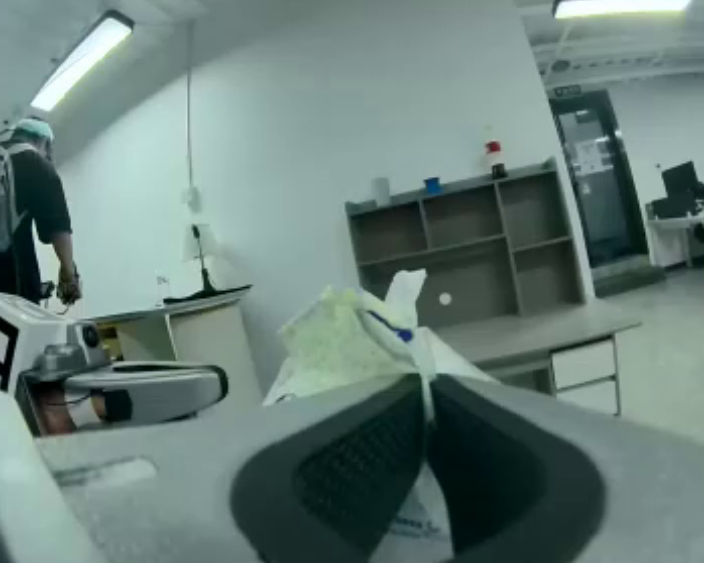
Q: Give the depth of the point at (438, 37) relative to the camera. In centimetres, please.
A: 110.8 centimetres, roughly.
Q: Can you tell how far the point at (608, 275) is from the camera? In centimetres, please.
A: I'd say 297.8 centimetres.
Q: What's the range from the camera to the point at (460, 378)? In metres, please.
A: It's 0.104 metres away.
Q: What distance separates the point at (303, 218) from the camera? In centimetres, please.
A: Its depth is about 147.3 centimetres.
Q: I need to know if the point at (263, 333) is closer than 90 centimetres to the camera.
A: no
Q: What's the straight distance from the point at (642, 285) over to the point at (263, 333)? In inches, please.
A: Roughly 159.0 inches in a straight line.
